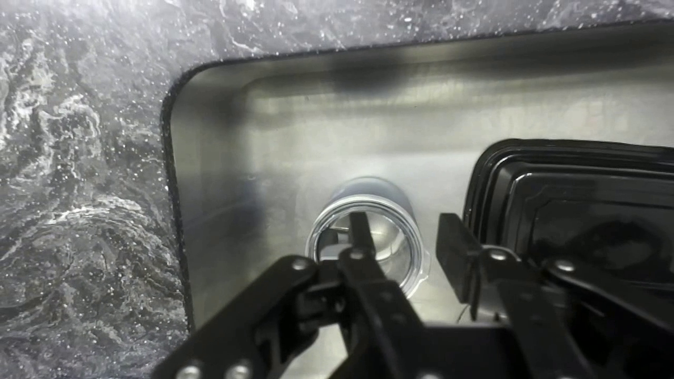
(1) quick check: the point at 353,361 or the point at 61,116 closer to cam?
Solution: The point at 353,361
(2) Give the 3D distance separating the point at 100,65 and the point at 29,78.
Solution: 5.3 cm
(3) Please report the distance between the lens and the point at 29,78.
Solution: 26.2 cm
